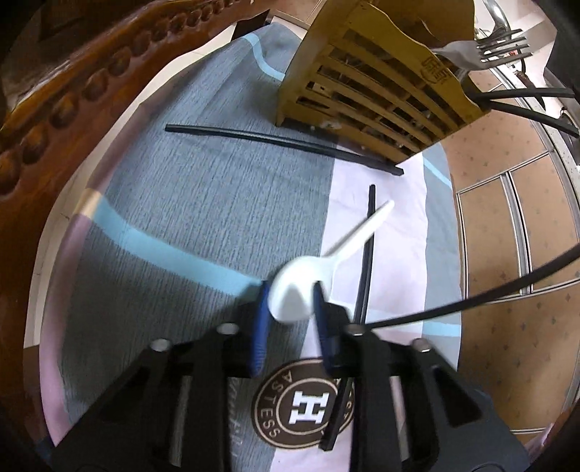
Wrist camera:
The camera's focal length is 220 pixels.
Operator: need distance the surface at (293, 47) to the surface at (367, 285)
Answer in mm.
Robot: 279
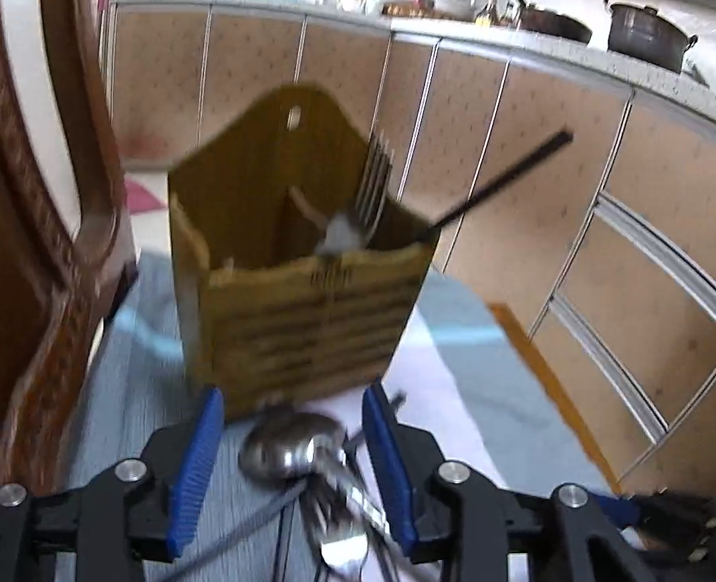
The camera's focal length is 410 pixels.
Operator: need distance the surface at (505, 319) to the surface at (579, 47)
Answer in mm.
Robot: 656
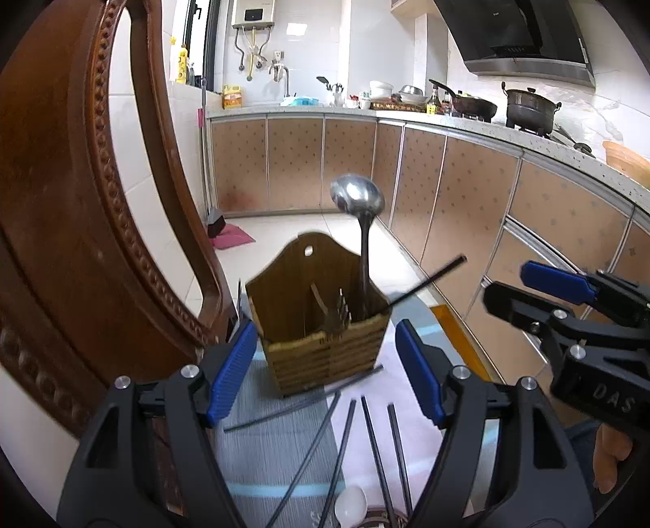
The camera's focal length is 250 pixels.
Operator: need distance the surface at (245, 145) to the surface at (383, 282)
Answer in mm.
Robot: 1216
